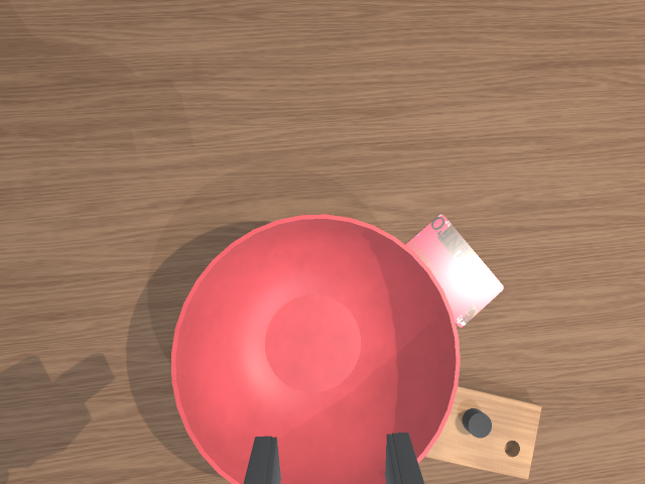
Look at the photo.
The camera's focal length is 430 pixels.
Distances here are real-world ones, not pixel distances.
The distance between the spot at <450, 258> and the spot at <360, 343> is 10.8cm.
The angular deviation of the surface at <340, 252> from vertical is 42 deg.
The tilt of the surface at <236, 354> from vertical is 54 deg.
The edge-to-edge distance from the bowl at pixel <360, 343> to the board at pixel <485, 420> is 2.9cm.
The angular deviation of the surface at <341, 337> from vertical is 90 deg.
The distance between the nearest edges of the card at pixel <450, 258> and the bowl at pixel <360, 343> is 3.5cm.
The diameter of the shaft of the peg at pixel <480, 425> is 1.9cm.
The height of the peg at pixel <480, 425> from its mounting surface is 1.2cm.
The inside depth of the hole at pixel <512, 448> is 1.2cm.
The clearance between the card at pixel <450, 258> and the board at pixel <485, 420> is 4.7cm.
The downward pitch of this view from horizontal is 83 deg.
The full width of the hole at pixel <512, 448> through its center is 1.3cm.
